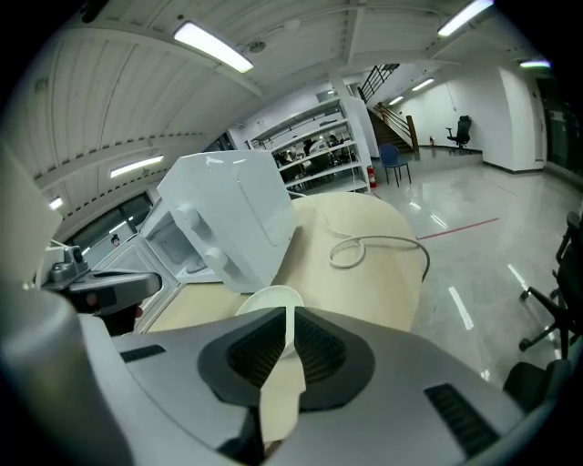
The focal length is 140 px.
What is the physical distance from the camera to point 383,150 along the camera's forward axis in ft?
6.791

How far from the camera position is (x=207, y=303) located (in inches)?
12.32

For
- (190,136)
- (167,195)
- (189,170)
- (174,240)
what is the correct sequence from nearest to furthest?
(189,170)
(167,195)
(174,240)
(190,136)

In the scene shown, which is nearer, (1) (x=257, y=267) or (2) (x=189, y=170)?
(2) (x=189, y=170)

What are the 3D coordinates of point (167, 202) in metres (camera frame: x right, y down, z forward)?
(-0.194, -0.060, 0.174)

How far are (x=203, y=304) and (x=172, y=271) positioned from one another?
0.756 ft

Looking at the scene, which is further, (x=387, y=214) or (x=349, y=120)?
(x=349, y=120)

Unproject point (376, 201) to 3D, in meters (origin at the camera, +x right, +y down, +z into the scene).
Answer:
(0.293, -0.128, 0.404)

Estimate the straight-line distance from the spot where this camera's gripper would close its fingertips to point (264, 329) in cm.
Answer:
2.9

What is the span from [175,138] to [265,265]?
3.991m

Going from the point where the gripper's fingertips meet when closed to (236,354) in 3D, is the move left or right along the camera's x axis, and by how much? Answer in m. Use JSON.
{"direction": "left", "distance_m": 0.019}

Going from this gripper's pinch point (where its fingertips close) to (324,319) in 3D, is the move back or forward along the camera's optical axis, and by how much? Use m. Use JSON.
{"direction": "back", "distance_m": 0.024}

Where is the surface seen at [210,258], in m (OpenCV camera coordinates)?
(-0.119, 0.029, 0.193)

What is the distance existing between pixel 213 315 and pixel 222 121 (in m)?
4.327

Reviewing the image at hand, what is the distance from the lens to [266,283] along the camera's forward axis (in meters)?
0.233

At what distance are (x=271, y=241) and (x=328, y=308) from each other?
0.160 meters

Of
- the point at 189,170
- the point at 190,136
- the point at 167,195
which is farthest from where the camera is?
the point at 190,136

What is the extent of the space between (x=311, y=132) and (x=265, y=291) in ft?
9.578

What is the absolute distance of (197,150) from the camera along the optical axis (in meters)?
3.255

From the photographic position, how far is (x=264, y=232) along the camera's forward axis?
260 millimetres

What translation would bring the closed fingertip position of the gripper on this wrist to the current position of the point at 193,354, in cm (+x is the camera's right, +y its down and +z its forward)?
(-3.3, -0.4, -6.6)

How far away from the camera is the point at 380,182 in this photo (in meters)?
2.606

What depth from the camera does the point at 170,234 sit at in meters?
0.437

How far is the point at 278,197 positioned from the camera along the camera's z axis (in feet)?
1.140

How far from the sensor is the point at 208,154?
0.536 feet

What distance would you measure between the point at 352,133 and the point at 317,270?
327.6cm

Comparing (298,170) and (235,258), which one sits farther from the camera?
(298,170)
